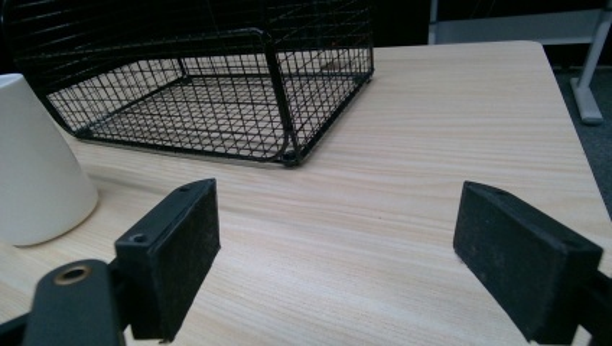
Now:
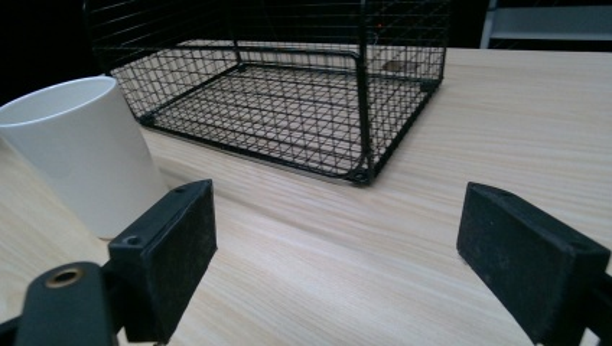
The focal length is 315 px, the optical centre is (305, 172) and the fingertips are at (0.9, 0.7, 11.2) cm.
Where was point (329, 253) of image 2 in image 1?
[257, 229]
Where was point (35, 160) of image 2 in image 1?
out of view
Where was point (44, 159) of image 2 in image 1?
out of view
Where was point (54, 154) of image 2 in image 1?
out of view
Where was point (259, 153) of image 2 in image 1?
[193, 149]
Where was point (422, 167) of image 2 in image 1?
[351, 146]
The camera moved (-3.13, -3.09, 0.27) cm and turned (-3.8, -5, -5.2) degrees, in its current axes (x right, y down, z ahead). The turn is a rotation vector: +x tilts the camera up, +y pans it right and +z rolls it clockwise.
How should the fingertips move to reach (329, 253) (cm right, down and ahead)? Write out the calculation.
Same point in image 1: (257, 229)
Lens distortion: small
Without the rotation = (257, 229) rotated by (3.8, 5, 5.2) degrees = (281, 204)
Shift in y = 204 - 253 = -49 px
Pixels from centre = 204 - 172 = 32 px
Depth = (focal length * move down - pixels from centre * move ahead) / shift = (315 * (-3.09) - 32 * 0.27) / (-49) = (-973.35 - 8.64) / (-49) = -981.99 / (-49) = 20.0 cm
Right of the camera = (x - centre x) * depth / focal length = (329 - 305) * 20.0 / 315 = 1.5 cm
Down from the camera = (y - centre y) * depth / focal length = (253 - 172) * 20.0 / 315 = 5.1 cm
From the fingertips = (right, down, depth) - fingertips = (1.5, 5.1, 20.0) - (0.9, 0.7, 11.2) = (0.6, 4.4, 8.8) cm
Between the fingers? no
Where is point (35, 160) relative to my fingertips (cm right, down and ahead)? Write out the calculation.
Same point in image 1: out of view, so can't triangulate
Estimated depth: about 18.5 cm
Right of the camera: about -16.1 cm
Down from the camera: about -0.7 cm
From the fingertips = (right, down, depth) - fingertips = (-16.1, -0.7, 18.5) - (0.9, 0.7, 11.2) = (-17.0, -1.4, 7.3) cm
Between the fingers? no
